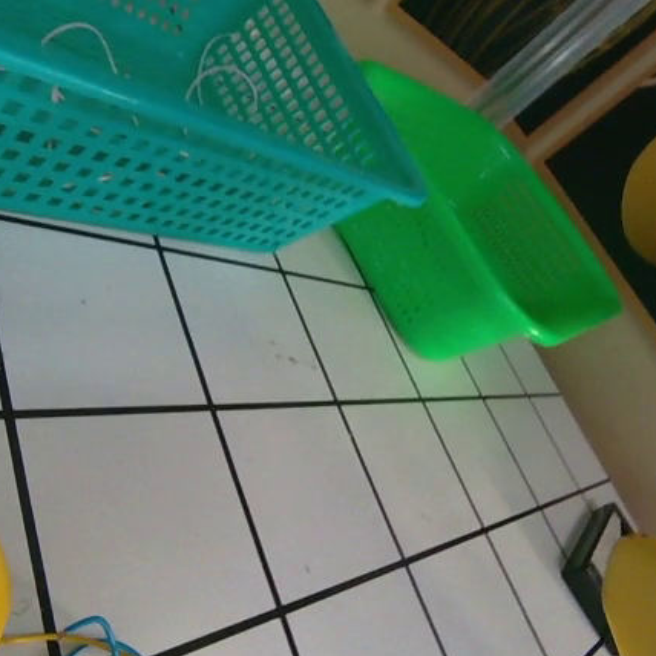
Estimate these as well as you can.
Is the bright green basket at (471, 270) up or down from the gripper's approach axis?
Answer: Down.
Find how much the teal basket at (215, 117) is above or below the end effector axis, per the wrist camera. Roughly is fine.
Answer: Up by 48 millimetres.
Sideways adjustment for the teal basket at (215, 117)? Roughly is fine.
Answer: Left by 34 millimetres.
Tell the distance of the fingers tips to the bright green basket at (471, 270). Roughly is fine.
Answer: 334 millimetres.
